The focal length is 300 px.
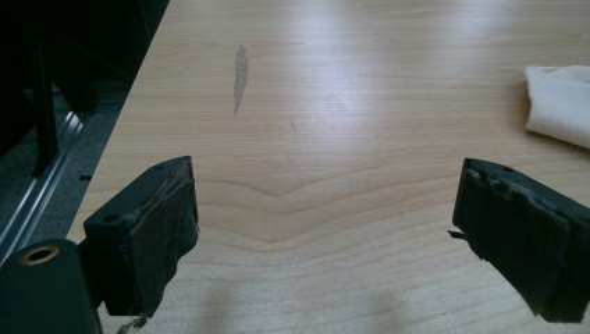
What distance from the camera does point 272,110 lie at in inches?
7.60

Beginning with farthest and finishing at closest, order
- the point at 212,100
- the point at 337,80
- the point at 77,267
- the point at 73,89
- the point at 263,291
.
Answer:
the point at 73,89
the point at 337,80
the point at 212,100
the point at 263,291
the point at 77,267

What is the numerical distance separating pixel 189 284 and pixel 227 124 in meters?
0.097

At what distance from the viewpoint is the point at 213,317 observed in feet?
0.359

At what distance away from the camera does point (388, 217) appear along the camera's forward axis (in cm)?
14.2

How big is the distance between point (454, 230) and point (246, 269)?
3.74 inches

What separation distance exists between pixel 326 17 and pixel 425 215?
0.232m

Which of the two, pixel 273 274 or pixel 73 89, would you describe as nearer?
pixel 273 274

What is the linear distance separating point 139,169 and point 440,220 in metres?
0.152

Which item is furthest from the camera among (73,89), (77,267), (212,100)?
(73,89)

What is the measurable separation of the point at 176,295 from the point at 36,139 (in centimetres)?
118.7

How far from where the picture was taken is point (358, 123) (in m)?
0.188

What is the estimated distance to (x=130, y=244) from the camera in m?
0.062

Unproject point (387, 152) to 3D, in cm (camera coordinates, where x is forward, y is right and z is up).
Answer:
(17.2, 5.3, 0.8)

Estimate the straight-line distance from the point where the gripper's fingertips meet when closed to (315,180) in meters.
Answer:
0.042

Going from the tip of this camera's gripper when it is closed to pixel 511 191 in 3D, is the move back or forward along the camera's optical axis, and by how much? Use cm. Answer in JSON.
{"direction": "back", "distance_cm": 3.9}

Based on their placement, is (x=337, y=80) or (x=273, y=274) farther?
(x=337, y=80)

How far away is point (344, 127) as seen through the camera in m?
0.185

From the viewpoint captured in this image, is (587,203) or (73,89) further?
(73,89)

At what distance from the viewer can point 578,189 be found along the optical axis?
6.24 inches

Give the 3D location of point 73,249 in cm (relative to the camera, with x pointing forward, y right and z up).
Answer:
(6.0, -4.5, -1.7)

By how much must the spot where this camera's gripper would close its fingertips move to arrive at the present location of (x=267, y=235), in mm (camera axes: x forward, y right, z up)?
(20, -22, -23)

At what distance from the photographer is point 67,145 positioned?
104.4 centimetres

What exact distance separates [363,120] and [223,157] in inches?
3.54

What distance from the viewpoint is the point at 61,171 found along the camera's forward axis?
973 millimetres

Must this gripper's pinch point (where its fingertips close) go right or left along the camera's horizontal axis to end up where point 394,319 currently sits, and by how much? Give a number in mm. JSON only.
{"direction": "right", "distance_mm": 27}

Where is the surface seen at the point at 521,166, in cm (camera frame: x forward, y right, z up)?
(16.9, 12.7, 0.1)
